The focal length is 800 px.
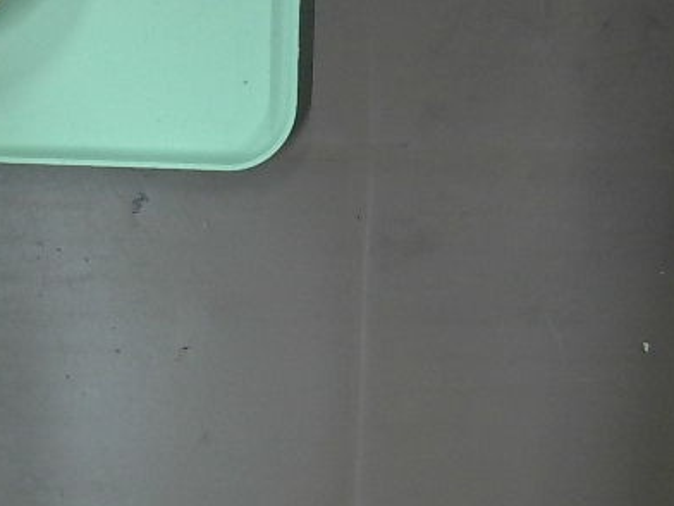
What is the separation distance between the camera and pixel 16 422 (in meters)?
0.434

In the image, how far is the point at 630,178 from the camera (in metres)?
0.427

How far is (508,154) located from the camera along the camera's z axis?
0.424 metres

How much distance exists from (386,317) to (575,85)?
15.5cm

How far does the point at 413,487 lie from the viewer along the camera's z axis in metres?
0.444

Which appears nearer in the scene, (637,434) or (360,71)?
(360,71)

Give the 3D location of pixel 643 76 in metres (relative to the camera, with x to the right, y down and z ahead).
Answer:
(0.157, -0.090, 0.421)

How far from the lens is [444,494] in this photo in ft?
1.462

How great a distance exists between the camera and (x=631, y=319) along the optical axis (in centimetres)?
43.6

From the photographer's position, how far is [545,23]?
417 mm

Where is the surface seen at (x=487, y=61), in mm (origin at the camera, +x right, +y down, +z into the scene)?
(77, -98, 418)

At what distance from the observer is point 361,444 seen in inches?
17.36

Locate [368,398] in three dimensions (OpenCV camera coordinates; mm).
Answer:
(18, 80, 438)

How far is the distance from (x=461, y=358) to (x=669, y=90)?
0.575ft

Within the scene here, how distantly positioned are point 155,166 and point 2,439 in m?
0.176

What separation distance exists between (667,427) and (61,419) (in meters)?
0.337

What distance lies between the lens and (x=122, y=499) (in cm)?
44.1

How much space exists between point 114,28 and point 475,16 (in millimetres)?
183

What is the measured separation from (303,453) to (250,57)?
0.214 m
